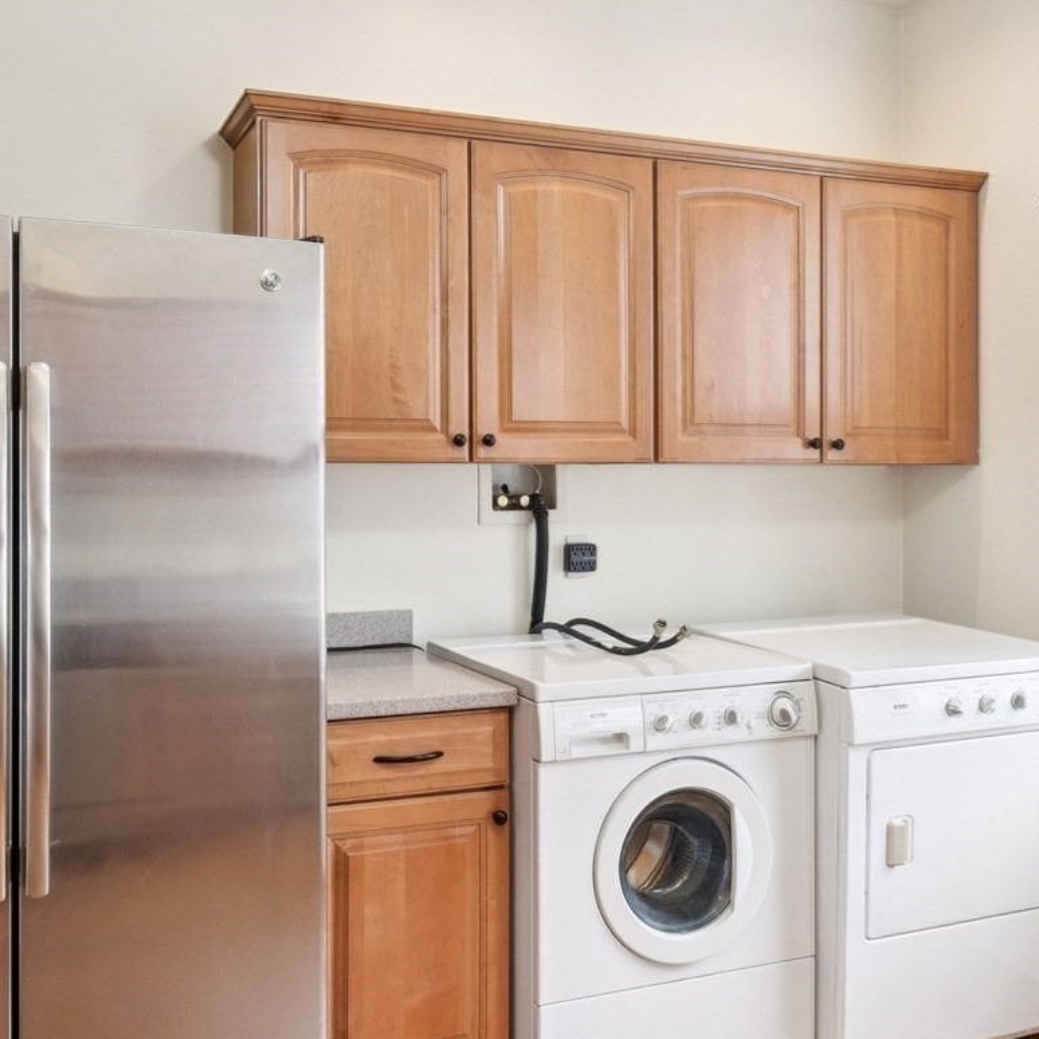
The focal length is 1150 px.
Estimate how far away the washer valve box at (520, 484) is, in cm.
312.5
